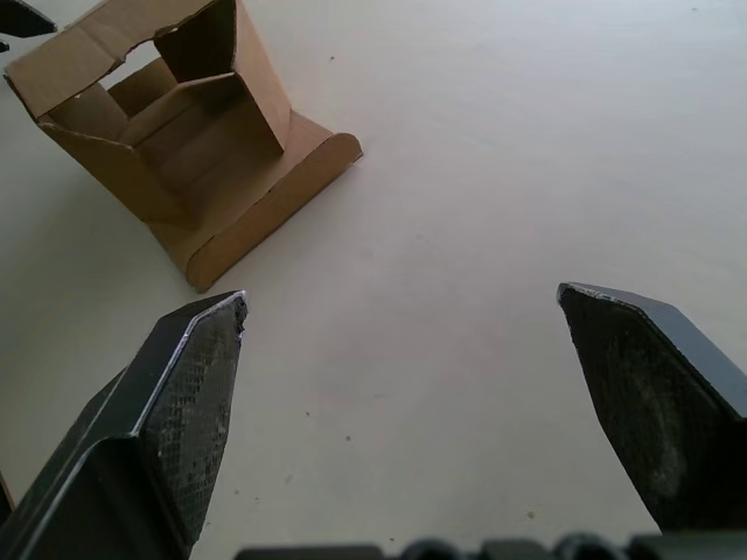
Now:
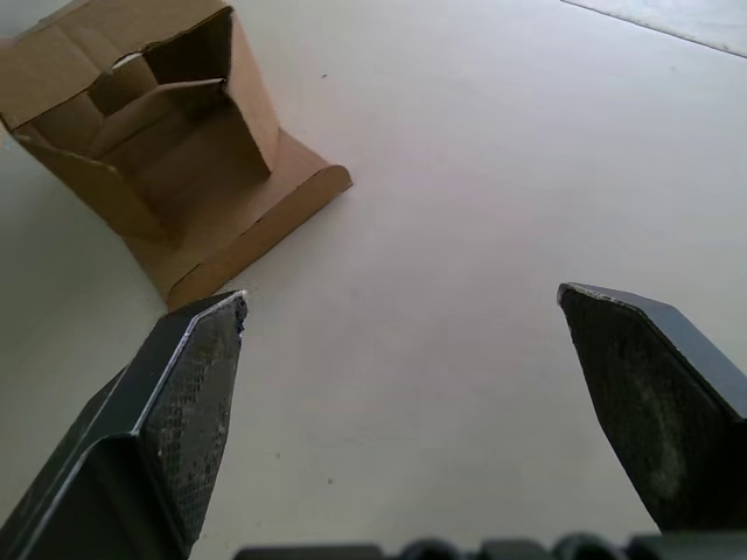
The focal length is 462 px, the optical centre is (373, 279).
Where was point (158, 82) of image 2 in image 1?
[177, 81]
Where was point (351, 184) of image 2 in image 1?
[362, 154]
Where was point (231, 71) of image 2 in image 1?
[237, 48]
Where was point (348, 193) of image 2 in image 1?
[359, 163]
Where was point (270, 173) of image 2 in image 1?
[282, 151]
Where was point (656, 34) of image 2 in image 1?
out of view
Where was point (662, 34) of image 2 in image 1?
out of view
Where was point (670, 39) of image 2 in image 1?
out of view
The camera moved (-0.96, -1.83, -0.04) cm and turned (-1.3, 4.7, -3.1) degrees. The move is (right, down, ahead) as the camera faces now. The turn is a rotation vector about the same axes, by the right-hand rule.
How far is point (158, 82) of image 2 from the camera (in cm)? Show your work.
In image 1: (177, 81)
Lens distortion: small
Without the rotation = (177, 81) rotated by (1.3, -4.7, 3.1) degrees = (140, 49)
Disparity in y = 49 - 82 = -33 px
Pixels from centre = 49 - 279 = -230 px
Depth = (focal length * move down - pixels from centre * move ahead) / disparity = (462 * (-1.83) - (-230) * (-0.04)) / (-33) = (-845.46 - 9.2) / (-33) = -854.66 / (-33) = 25.9 cm
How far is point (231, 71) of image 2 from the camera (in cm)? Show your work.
In image 1: (237, 48)
Lens distortion: small
Without the rotation = (237, 48) rotated by (1.3, -4.7, 3.1) degrees = (206, 20)
Disparity in y = 20 - 71 = -51 px
Pixels from centre = 20 - 279 = -259 px
Depth = (focal length * move down - pixels from centre * move ahead) / disparity = (462 * (-1.83) - (-259) * (-0.04)) / (-51) = (-845.46 - 10.36) / (-51) = -855.82 / (-51) = 16.8 cm
